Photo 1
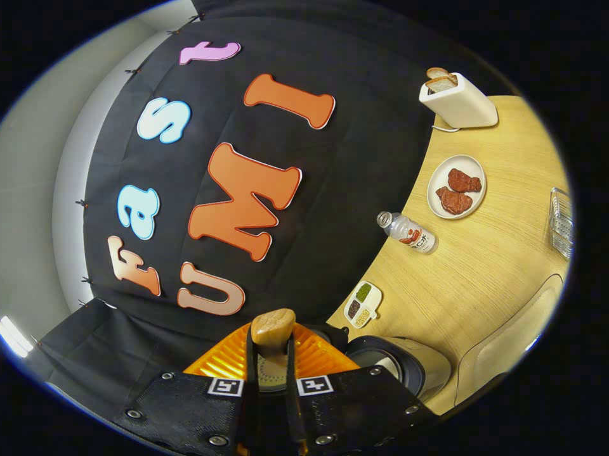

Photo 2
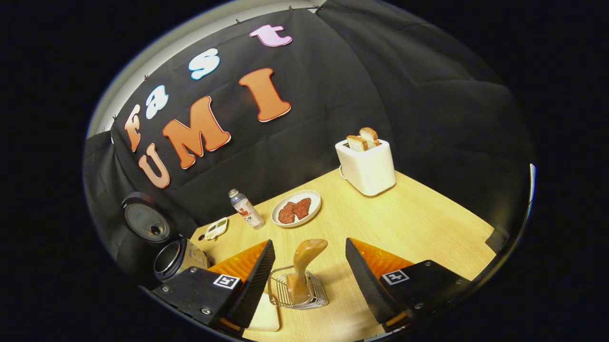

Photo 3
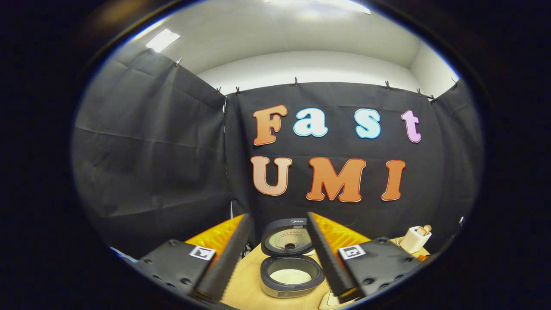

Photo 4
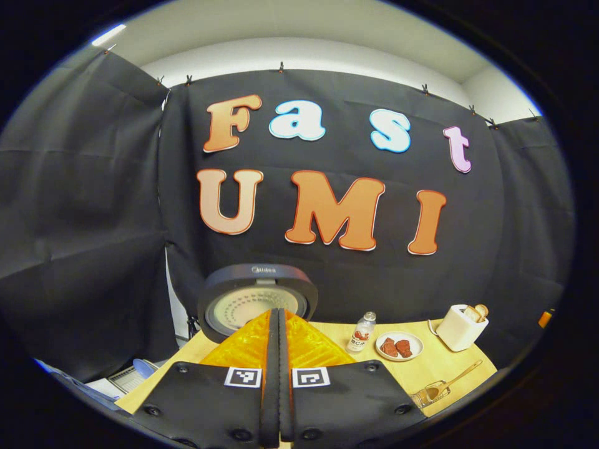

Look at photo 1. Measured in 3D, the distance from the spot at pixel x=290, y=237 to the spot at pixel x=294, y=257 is 9.1 centimeters.
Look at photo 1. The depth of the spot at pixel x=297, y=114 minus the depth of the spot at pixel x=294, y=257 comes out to -15.6 centimeters.
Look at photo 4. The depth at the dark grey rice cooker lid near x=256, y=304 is 32.5 centimeters.
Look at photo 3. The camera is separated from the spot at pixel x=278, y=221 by 39.8 centimeters.
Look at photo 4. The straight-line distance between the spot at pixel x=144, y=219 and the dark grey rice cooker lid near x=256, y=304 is 76.7 centimeters.
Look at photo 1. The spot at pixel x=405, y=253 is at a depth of 59.0 centimeters.
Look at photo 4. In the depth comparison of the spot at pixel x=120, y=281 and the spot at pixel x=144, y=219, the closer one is the spot at pixel x=120, y=281.
